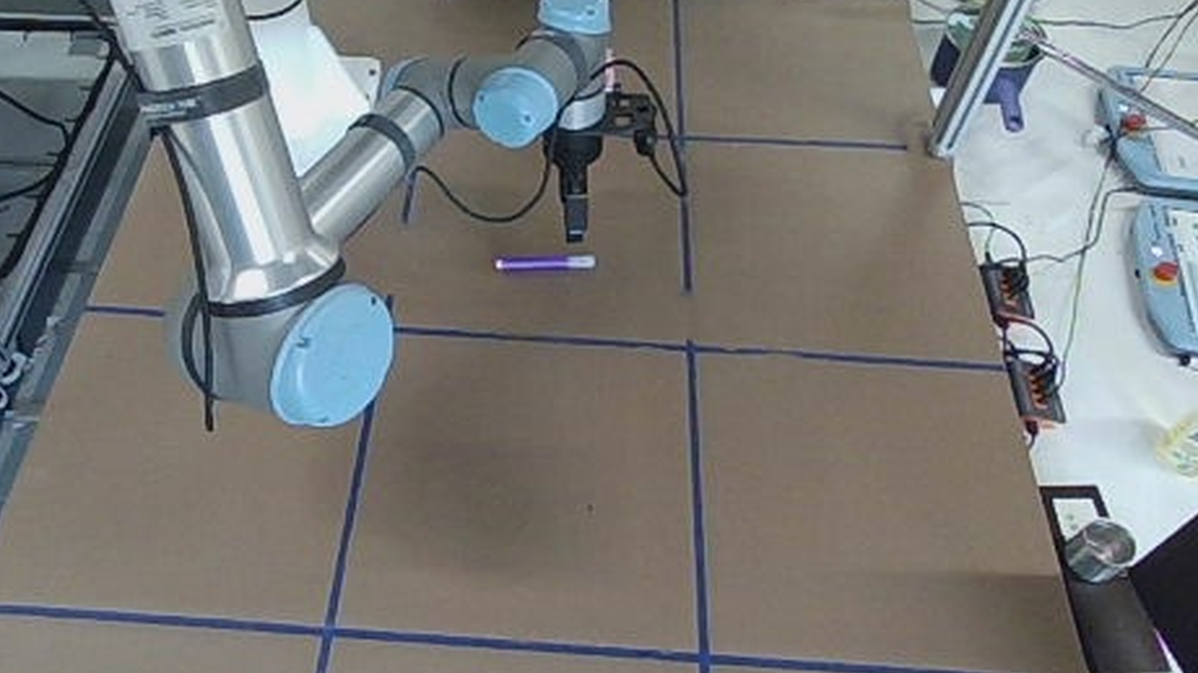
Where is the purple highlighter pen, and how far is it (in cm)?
(586, 261), 131.5 cm
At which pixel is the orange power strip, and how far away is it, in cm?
(1009, 289), 137.9 cm
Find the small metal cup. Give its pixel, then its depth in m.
(1103, 552), 1.089 m
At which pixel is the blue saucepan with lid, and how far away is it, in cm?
(1030, 42), 163.1 cm
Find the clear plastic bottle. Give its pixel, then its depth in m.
(1194, 445), 1.212 m
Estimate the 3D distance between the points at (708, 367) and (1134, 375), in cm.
63.1
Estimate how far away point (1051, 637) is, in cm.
102.0
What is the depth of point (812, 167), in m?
1.431
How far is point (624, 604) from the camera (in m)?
1.039
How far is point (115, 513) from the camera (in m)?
1.103
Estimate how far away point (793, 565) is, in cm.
106.9
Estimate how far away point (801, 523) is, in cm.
109.7
